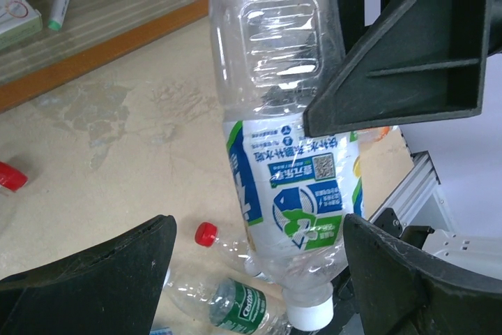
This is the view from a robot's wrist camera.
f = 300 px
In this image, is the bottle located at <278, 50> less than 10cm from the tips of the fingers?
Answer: yes
